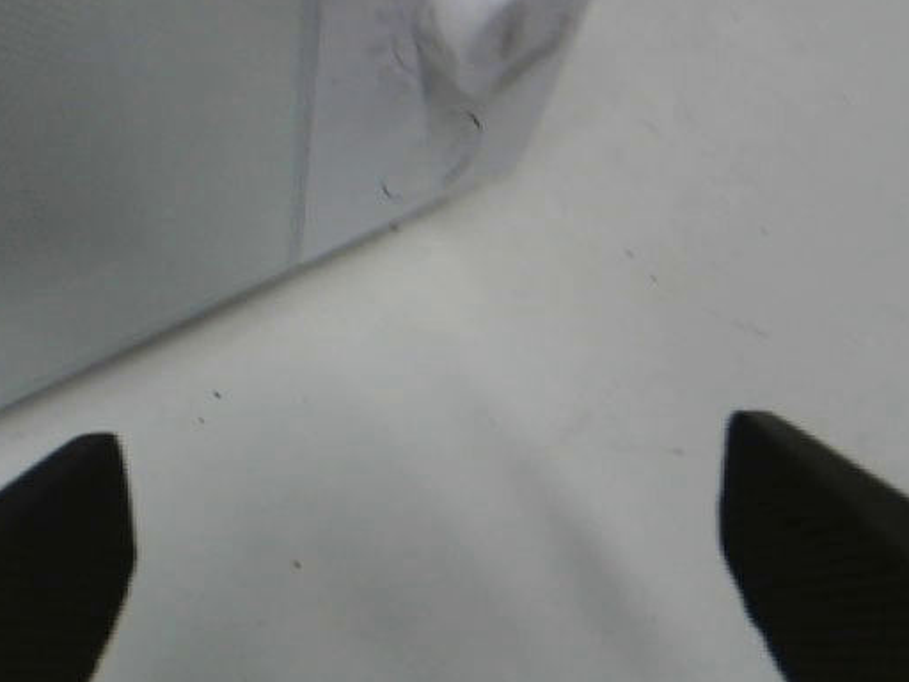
What move in the plane normal to the approach direction makes the tool tip face the round button seen at (496,11) head-on? Use a full sentence.
Depth aside, aligning with the round button seen at (496,11) needs a move of 18 millimeters right and 61 millimeters up.
Estimate the distance between the camera and the round button seen at (496,11). Use a full sentence.
The camera sees the round button seen at (496,11) at a depth of 211 millimeters.
Is the gripper currently to the right of the microwave seen at (137,111), so that it must move left?
Yes.
How far is the microwave seen at (137,111) beyond where the jaws currently end, along the gripper axis? Use a full sentence.
The gripper's remaining advance to be level with the microwave seen at (137,111) is 87 millimeters.
Tell me whether the microwave seen at (137,111) is above or below the gripper axis in the wrist view, and how far. Use a full sentence.
From the hand camera's perspective, the microwave seen at (137,111) is offset from the gripper centerline by 42 millimeters up.
